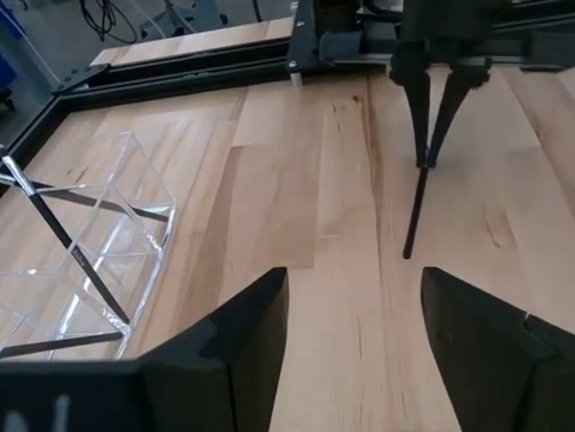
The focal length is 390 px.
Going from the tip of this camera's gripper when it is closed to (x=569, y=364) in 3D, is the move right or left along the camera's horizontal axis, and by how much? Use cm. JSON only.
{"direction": "right", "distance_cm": 2.2}

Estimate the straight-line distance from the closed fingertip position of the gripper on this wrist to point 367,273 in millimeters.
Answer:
157

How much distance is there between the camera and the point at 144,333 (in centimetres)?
27.1

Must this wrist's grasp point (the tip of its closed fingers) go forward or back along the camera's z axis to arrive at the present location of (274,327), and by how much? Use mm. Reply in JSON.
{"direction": "back", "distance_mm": 20}

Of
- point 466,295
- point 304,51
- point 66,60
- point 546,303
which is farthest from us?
point 66,60

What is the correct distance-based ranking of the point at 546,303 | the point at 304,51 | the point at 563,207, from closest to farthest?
the point at 546,303 → the point at 563,207 → the point at 304,51

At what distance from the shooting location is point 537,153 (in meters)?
0.293

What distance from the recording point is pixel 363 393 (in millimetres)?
210

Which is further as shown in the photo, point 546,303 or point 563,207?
point 563,207

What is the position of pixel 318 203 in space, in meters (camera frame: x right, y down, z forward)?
(0.025, -0.010, 0.314)

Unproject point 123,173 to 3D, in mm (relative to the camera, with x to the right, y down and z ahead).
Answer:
(-163, -43, 406)

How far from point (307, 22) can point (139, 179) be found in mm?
289

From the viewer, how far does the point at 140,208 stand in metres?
0.360

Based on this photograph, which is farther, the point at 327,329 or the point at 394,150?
the point at 394,150

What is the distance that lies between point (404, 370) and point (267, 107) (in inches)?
12.14

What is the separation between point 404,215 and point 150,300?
196 mm

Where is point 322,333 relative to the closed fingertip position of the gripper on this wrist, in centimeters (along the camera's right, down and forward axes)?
(0.2, 5.3, 13.1)

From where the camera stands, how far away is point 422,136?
29.4 cm

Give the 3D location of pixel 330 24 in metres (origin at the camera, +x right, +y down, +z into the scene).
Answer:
(0.045, -0.202, 0.407)

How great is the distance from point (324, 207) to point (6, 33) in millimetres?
2635

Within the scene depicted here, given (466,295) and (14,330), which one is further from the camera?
(14,330)

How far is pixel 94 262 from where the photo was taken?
32.9cm

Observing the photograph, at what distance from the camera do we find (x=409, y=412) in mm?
197

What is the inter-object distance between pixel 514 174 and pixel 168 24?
266.8 centimetres

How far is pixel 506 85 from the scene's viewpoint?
35.8 cm

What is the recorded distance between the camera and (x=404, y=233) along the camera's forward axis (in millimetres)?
273

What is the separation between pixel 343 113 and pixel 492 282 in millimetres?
223
